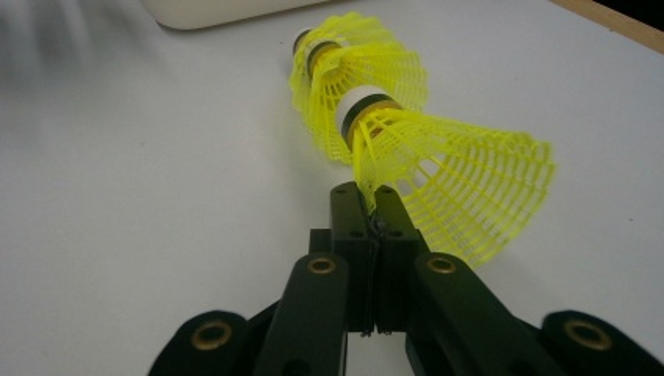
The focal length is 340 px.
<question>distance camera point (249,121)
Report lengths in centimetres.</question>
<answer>The depth is 20.7 cm.</answer>
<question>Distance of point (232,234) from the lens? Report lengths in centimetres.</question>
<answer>Around 16.1 cm.</answer>
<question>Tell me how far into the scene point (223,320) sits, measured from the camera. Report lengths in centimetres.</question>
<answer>Close to 5.9 cm.</answer>
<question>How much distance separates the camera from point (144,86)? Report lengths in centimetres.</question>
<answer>Roughly 22.2 cm.</answer>
